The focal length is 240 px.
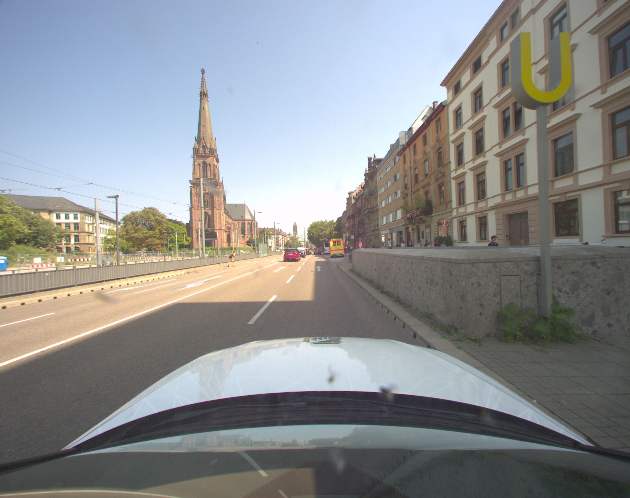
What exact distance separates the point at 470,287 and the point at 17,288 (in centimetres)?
1438

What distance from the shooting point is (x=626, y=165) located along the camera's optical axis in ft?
33.3

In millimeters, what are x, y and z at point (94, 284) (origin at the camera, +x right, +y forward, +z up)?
(-11023, 11550, -1769)

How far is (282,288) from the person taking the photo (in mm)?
9335

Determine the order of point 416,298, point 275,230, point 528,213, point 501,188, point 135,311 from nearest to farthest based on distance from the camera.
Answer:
1. point 416,298
2. point 135,311
3. point 528,213
4. point 501,188
5. point 275,230

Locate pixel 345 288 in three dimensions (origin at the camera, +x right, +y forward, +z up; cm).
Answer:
(101, 910, -154)

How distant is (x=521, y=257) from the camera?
12.0ft

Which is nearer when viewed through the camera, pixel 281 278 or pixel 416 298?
pixel 416 298

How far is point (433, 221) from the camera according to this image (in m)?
26.9

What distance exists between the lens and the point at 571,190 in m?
12.1

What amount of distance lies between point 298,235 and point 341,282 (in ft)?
208

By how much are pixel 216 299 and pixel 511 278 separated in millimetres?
7324

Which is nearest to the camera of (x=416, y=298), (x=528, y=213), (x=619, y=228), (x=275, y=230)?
(x=416, y=298)

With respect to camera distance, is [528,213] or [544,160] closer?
[544,160]

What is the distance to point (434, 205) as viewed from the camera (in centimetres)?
2608

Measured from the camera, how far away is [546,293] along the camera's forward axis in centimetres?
363

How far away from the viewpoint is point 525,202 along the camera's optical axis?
48.5 ft

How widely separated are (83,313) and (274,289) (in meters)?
5.42

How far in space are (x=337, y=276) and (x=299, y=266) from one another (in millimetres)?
7801

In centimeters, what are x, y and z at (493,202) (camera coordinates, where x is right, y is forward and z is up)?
(1308, 1767, 336)

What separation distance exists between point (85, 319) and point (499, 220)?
21984 mm

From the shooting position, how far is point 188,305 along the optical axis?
6696 millimetres

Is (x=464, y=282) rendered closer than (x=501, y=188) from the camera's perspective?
Yes
